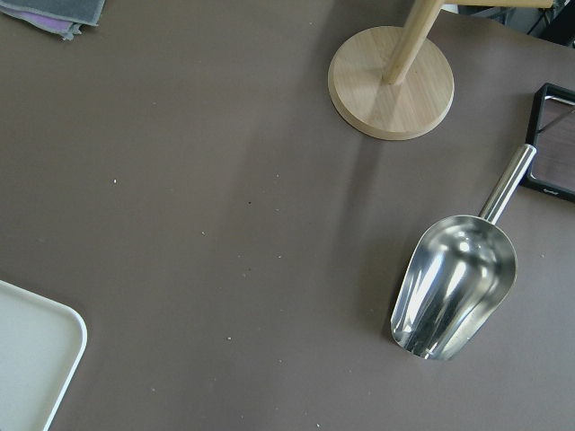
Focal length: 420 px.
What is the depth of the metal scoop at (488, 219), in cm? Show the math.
Physical span ≈ 24.1 cm
Endpoints: (415, 355), (530, 145)
Span in pixels = √((530 - 415)² + (355 - 145)²) = 239 px
Depth = focal length · physical span / span in pixels = 420 · 24.1 / 239 = 42.4 cm
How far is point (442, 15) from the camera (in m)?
0.531
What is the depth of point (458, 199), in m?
0.463
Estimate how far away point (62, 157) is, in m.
0.460
